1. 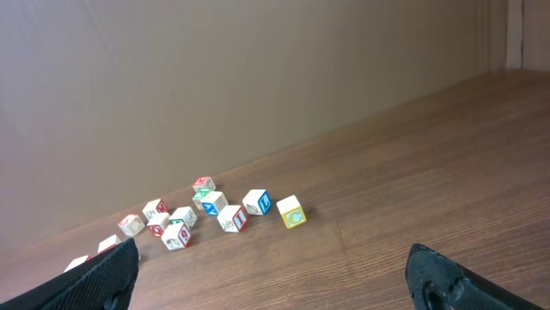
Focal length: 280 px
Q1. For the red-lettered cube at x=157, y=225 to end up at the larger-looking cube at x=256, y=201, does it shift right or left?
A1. right

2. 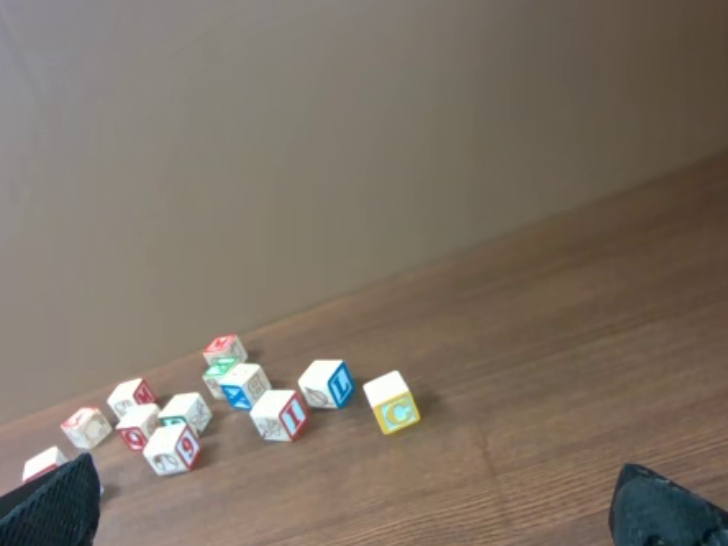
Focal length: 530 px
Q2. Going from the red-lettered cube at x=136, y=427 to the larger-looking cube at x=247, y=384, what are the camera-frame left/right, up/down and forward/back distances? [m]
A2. 0.101 meters right, 0.040 meters up, 0.001 meters back

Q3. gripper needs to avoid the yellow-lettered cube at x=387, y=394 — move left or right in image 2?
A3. left

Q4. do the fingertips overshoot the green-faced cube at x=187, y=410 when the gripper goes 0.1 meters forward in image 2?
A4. no

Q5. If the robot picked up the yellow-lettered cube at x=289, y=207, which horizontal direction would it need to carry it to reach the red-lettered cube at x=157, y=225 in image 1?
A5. left

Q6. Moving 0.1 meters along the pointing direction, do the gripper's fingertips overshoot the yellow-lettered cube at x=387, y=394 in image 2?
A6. no

